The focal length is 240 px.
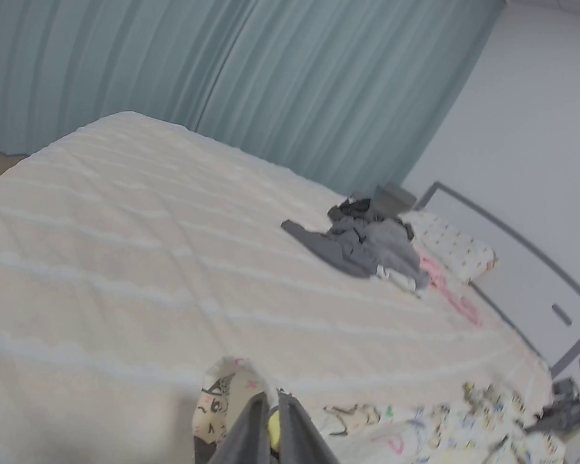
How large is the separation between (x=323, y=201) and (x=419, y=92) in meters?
1.473

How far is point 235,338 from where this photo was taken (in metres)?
0.200

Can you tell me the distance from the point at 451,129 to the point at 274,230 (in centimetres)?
207.3

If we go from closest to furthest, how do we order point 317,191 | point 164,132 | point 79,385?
point 79,385, point 164,132, point 317,191

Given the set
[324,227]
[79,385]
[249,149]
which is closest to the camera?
[79,385]

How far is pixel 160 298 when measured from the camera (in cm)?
19.5

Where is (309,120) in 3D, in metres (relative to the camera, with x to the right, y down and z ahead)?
(0.127, -0.700, 1.500)

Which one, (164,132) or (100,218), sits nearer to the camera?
(100,218)

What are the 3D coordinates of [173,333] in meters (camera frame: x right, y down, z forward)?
(-0.094, 0.080, 0.171)

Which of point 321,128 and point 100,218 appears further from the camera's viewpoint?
point 321,128

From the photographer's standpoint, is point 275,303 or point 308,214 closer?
point 275,303

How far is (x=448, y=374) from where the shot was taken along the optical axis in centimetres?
32.1

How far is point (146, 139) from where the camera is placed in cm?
61.4

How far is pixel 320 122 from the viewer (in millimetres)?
1533

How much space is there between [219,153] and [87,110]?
0.902m

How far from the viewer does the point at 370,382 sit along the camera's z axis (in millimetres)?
229

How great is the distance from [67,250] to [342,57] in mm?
1684

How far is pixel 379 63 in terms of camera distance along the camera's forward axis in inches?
57.41

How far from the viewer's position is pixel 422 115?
1789 mm

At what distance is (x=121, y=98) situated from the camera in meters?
1.034

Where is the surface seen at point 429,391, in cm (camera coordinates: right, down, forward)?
(19.6, 20.8, 26.3)

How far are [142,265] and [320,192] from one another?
1.004m

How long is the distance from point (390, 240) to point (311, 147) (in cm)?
117.5
